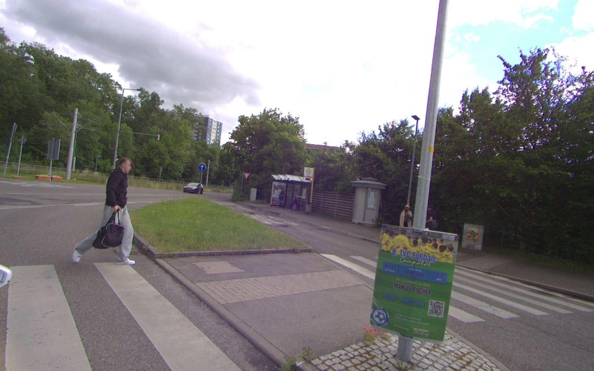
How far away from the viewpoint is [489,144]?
501 inches

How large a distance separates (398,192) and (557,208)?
292 inches

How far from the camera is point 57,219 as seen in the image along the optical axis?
8.42 m

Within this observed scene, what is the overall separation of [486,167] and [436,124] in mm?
11728

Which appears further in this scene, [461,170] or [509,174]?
[461,170]

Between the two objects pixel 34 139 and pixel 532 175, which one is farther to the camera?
pixel 34 139

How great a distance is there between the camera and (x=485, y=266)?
1064 cm

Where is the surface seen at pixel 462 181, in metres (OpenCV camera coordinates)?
(7.98, -0.57, 14.83)

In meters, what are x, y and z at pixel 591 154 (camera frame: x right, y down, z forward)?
(11.73, -1.53, 12.19)

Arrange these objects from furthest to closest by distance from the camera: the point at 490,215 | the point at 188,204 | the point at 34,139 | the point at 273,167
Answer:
the point at 34,139
the point at 273,167
the point at 490,215
the point at 188,204

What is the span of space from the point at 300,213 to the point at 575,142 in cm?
1559

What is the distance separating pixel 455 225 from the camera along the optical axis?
17024mm

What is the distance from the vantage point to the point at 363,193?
1808 centimetres

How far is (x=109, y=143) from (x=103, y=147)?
4.64ft

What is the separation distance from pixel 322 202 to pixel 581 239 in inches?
569

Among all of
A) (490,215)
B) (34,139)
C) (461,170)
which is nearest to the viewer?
(461,170)

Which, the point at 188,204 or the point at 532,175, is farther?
the point at 188,204

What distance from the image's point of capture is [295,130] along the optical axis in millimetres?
34776

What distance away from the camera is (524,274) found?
10.1 m

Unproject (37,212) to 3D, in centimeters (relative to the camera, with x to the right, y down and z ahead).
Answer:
(-776, 55, 909)

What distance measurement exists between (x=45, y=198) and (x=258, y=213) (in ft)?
36.8

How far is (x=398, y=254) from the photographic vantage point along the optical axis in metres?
10.8

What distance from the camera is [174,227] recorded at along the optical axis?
8.47m
